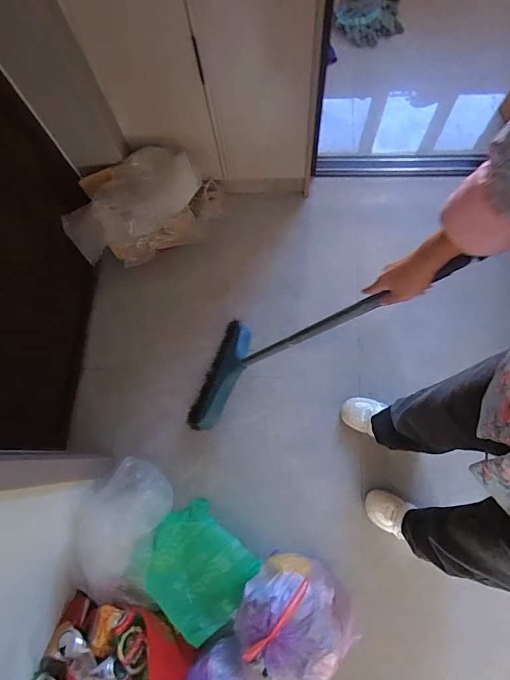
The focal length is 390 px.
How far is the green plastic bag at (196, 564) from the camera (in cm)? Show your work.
Edge pixels: (155, 528), (234, 613)
Real size ≈ 31.4 cm
Size in the image = √((234 - 155)² + (613 - 528)²) = 116 px
Distance from the camera = focal length × real size / size in the image = 390 × 31.4 / 116 = 105.6 cm
